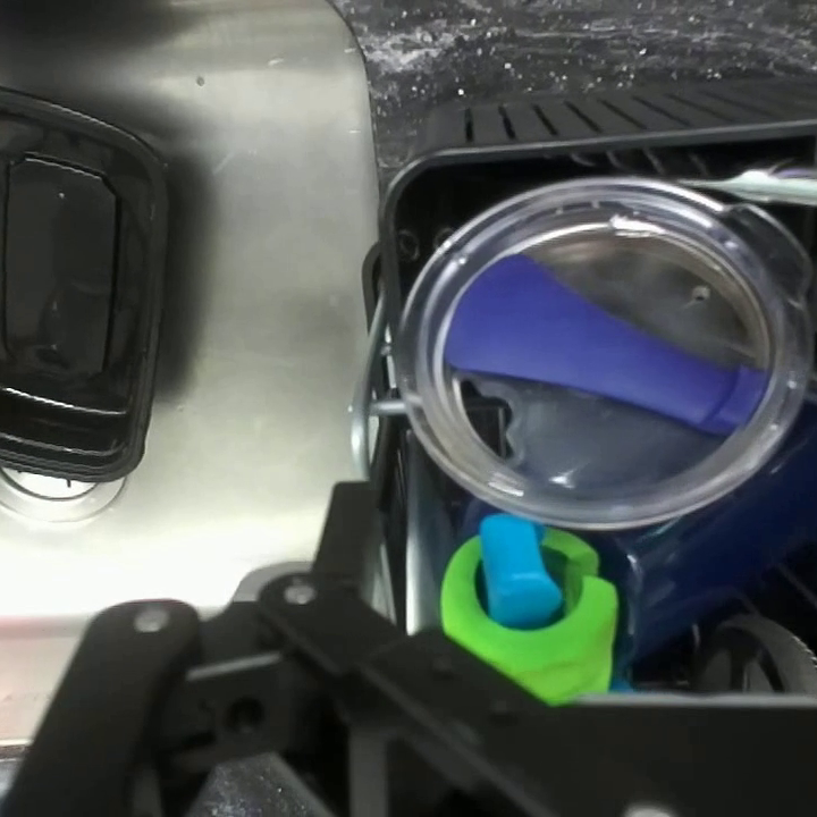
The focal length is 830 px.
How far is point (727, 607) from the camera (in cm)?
25.9
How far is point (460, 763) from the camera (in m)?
0.08
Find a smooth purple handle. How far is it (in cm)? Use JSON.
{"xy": [529, 333], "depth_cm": 19.1}
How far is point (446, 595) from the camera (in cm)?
17.3
